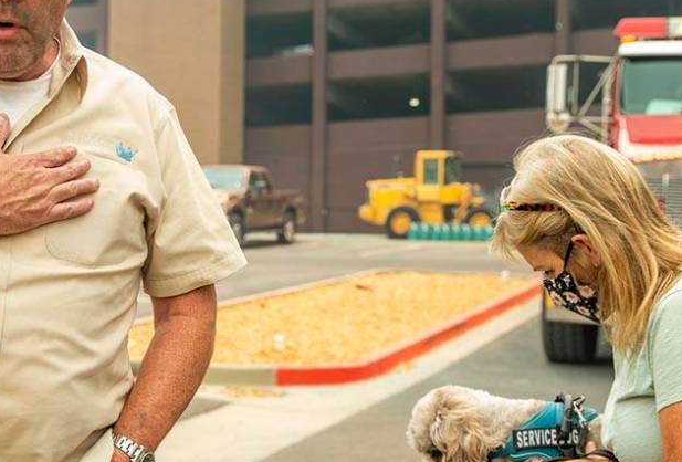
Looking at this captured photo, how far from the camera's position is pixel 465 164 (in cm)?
4788

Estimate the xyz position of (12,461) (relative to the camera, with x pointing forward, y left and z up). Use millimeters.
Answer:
(1900, 569, -400)

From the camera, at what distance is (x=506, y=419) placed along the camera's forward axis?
2516 mm

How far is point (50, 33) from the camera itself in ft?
6.60

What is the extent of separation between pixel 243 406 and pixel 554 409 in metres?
5.87

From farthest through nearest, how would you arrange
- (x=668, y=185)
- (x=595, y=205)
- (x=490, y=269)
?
1. (x=490, y=269)
2. (x=668, y=185)
3. (x=595, y=205)

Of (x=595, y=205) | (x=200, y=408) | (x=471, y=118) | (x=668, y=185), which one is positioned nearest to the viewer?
(x=595, y=205)

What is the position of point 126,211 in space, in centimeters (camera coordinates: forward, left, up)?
(201, 39, 4)

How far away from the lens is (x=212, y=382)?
9.00 meters

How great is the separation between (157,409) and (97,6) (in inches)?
1948

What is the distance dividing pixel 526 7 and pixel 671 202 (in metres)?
42.3

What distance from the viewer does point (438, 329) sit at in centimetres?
1171

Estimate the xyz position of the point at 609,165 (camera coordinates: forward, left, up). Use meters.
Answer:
(2.22, -0.54, 0.13)

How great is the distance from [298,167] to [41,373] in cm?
4867

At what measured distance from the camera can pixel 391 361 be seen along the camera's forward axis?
10035 mm

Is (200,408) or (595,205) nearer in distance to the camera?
(595,205)

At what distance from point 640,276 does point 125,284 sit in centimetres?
100

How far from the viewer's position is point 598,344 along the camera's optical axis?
1059 cm

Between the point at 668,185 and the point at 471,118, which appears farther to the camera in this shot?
the point at 471,118

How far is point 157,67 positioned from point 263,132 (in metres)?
6.31

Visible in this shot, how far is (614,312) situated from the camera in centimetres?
220

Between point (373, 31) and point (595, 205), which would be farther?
point (373, 31)

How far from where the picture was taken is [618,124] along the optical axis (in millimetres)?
11166
